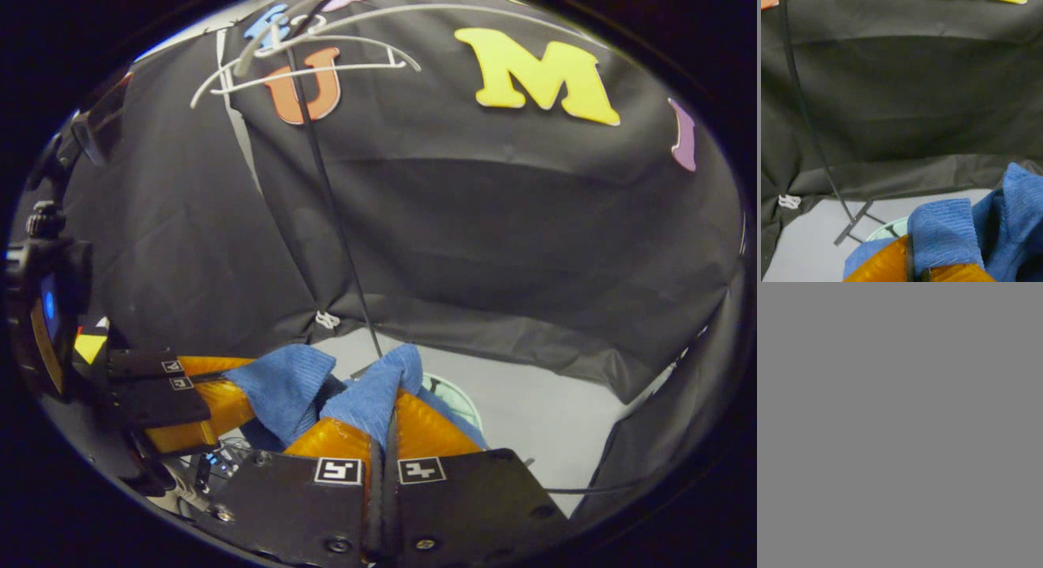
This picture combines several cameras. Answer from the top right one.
Tell which is farther away: the point at (x=796, y=235) or the point at (x=828, y=50). Answer in a sentence. Answer: For the point at (x=796, y=235) versus the point at (x=828, y=50), the deeper object is the point at (x=796, y=235).
distance from camera to the blue ribbed cloth garment at (x=1026, y=213)? (in cm) Answer in a sentence. Answer: The camera is separated from the blue ribbed cloth garment at (x=1026, y=213) by 12.2 cm.
Depth of the point at (x=939, y=245) from the viewer? (in cm) Answer in a sentence. Answer: The camera's distance to the point at (x=939, y=245) comes out to 10.5 cm.
How far off is the point at (x=846, y=164) from whoever took this picture? (in cm) Answer in a sentence. Answer: The point at (x=846, y=164) appears at a camera distance of 88.7 cm.
